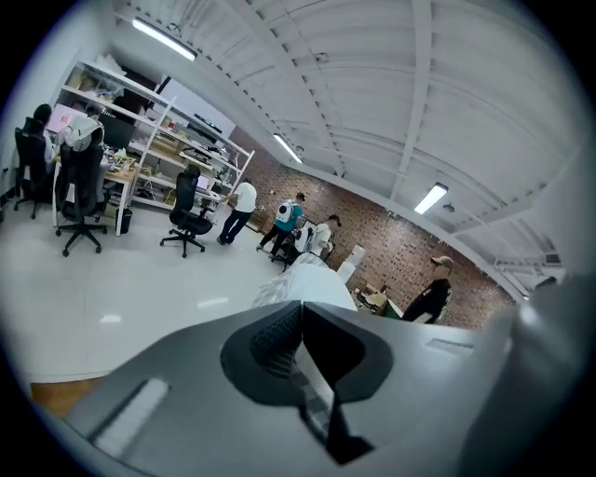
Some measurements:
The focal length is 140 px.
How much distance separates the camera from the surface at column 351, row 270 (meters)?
2.58
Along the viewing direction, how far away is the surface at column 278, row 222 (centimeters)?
265
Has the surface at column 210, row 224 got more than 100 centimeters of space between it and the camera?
Yes
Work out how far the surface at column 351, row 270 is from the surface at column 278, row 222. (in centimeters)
170
